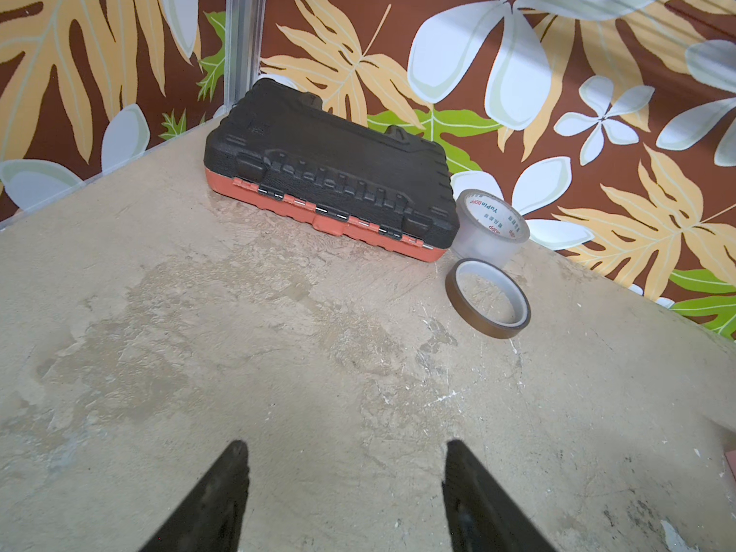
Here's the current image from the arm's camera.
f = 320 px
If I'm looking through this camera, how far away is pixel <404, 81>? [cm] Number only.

46.3

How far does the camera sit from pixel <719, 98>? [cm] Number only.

39.0

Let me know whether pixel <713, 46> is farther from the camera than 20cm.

Yes.

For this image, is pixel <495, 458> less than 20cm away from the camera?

No.

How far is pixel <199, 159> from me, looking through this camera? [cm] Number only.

35.7

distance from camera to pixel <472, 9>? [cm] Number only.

40.0

